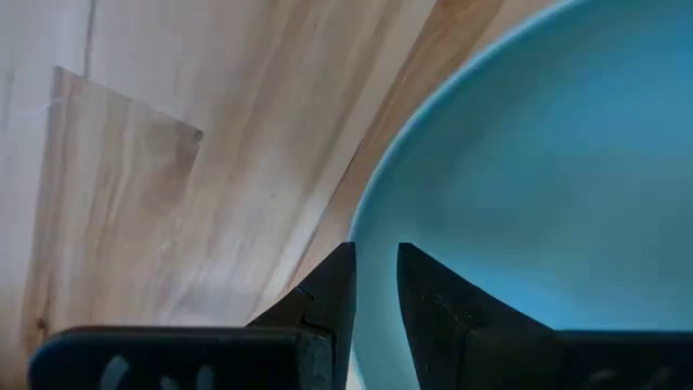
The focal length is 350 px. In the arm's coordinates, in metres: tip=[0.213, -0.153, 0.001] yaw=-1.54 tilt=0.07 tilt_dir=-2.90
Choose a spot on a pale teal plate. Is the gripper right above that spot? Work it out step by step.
Pale teal plate: pixel (533, 178)
Spot straight below the gripper: (377, 235)
Offset right in the picture ≈ 0.051 m
Offset up in the picture ≈ 0.021 m
Picture right, in the arm's axes = (cos(yaw), sin(yaw)) = (cos(-1.54), sin(-1.54)) = (0.031, -1.000)
Picture up, in the arm's axes = (-sin(yaw), cos(yaw)) = (1.000, 0.031)
Move = offset right × picture right + offset up × picture up = 0.051 × (0.031, -1.000) + 0.021 × (1.000, 0.031) = (0.023, -0.050) m
Target = tip + move = (0.213, -0.153) + (0.023, -0.050) = (0.236, -0.203) m
Length of the move = √(0.023² + (-0.050)²) = 0.055 m
Lined up (within 0.02 m)? 0.055 ≥ 0.02, so no
